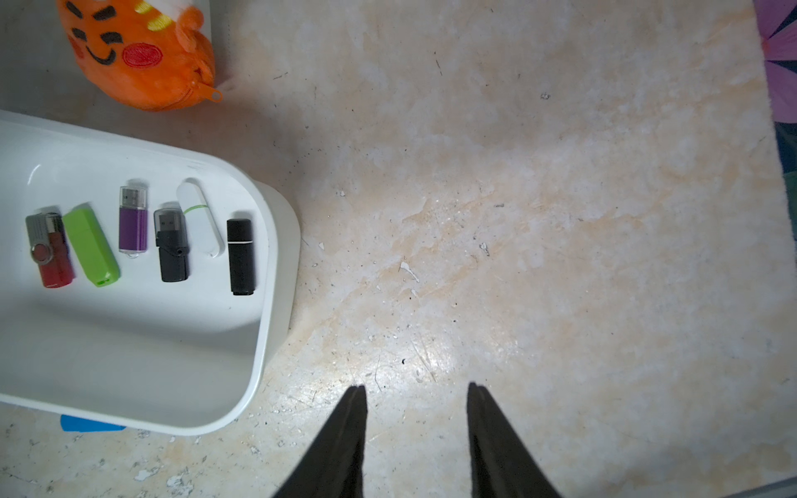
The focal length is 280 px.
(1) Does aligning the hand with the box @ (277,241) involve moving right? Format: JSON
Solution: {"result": false}
